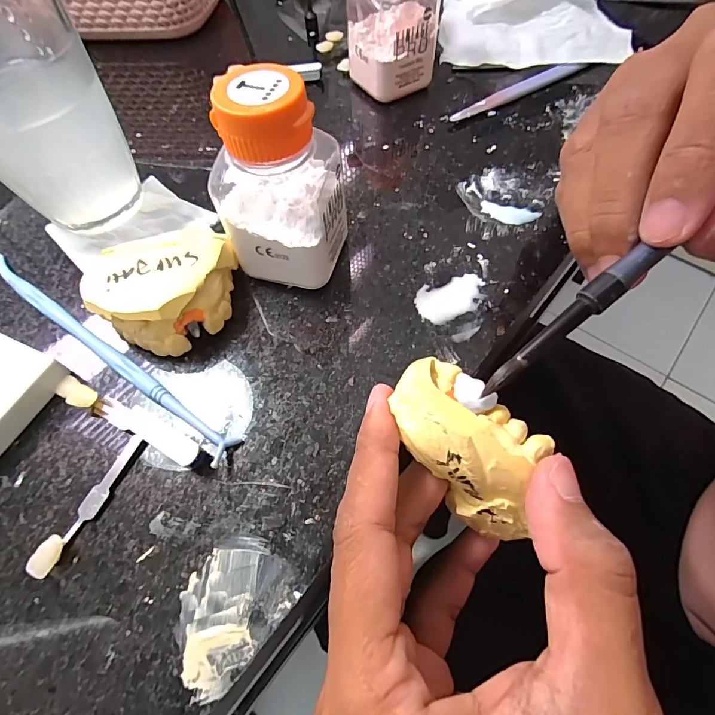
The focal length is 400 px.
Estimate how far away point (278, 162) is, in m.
0.13
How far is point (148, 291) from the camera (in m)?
0.14
